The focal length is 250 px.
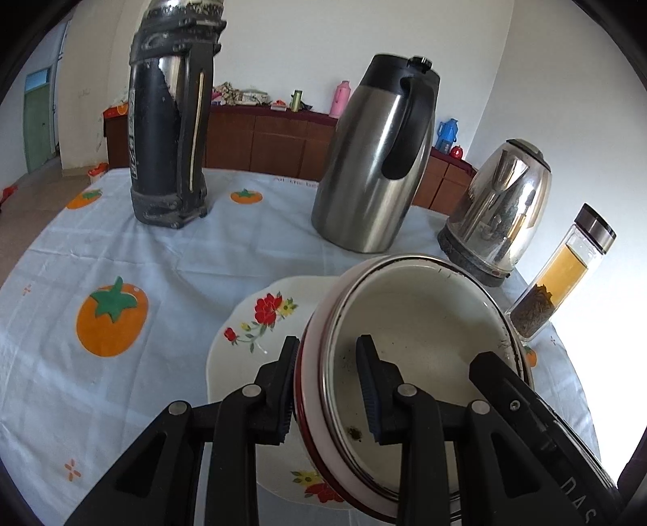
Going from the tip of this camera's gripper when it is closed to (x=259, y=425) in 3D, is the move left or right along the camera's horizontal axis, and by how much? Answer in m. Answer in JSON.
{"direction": "left", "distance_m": 0.020}

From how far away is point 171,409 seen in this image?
62 millimetres

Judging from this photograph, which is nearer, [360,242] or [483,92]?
[360,242]

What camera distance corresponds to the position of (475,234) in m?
0.351

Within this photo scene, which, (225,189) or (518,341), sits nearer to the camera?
(518,341)

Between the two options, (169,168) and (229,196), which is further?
(229,196)

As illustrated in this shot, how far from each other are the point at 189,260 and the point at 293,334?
15.4 cm

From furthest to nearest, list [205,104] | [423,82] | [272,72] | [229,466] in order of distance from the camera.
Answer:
1. [272,72]
2. [205,104]
3. [423,82]
4. [229,466]

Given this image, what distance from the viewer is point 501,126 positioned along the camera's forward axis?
1530mm

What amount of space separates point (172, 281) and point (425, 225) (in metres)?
0.436

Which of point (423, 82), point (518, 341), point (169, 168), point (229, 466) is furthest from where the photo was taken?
point (169, 168)

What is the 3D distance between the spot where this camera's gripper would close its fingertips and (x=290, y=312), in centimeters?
6.9

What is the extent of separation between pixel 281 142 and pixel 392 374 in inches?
77.81

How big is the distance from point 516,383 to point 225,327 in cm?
17.1

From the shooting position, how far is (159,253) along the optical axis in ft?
0.799

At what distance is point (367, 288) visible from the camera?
0.101 meters

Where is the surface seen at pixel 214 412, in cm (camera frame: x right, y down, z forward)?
(-3.7, 4.4, 6.8)

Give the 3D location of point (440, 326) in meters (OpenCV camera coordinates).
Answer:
(0.064, 0.026, 0.126)

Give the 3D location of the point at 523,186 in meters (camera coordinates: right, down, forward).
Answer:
(0.302, -0.141, 0.270)

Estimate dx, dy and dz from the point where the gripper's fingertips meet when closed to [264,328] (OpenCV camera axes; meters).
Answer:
(-0.045, 0.002, 0.046)

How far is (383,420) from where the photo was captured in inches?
2.59

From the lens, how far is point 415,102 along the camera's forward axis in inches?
6.60

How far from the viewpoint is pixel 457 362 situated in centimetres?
12.3

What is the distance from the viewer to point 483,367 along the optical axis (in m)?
0.101

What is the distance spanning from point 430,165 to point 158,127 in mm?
2131

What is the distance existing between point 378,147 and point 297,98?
1885 mm

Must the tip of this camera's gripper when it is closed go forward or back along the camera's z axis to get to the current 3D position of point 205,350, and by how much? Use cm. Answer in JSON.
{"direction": "forward", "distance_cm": 5.2}
